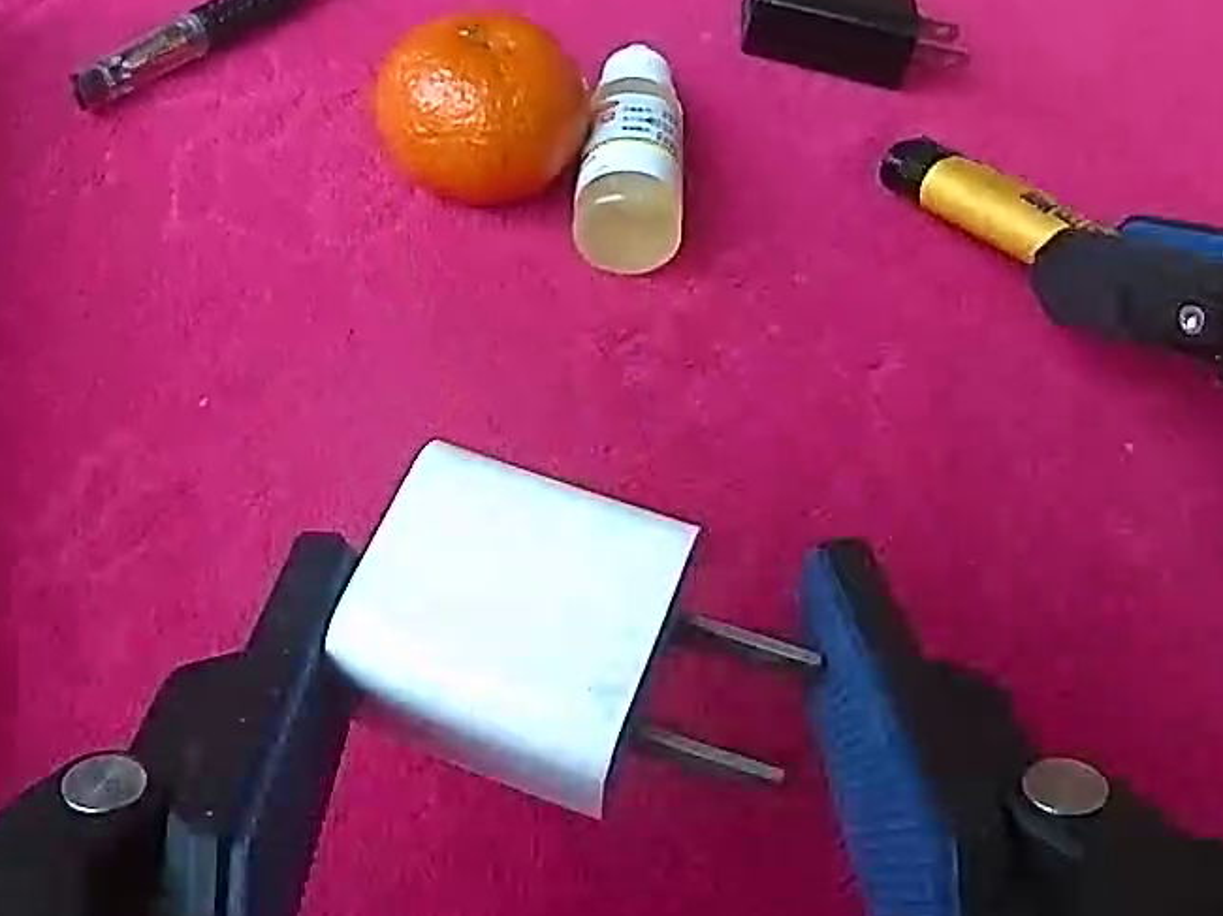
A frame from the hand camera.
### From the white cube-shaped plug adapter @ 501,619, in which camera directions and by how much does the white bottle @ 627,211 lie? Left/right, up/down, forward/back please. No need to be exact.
16 millimeters right, then 43 millimeters up, then 117 millimeters forward

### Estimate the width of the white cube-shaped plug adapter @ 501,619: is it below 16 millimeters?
No

